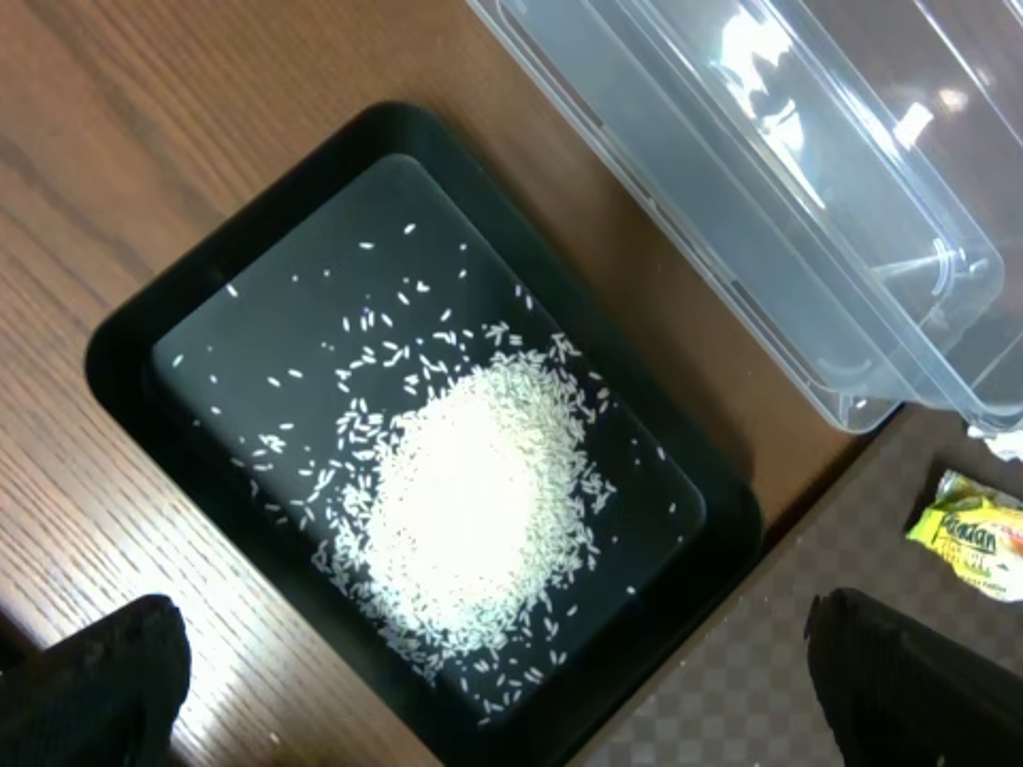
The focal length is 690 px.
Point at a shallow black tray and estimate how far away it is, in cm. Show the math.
Pixel: (391, 177)
Edges: (231, 221), (654, 667)
Apparent span = sqrt((654 - 231)^2 + (667 - 221)^2) = 615 px
True span: about 29.1 cm
Depth = focal length * true span / apparent span = 690 * 29.1 / 615 = 32.6 cm
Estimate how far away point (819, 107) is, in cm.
37.3
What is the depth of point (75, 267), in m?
0.318
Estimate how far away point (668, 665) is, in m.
0.348
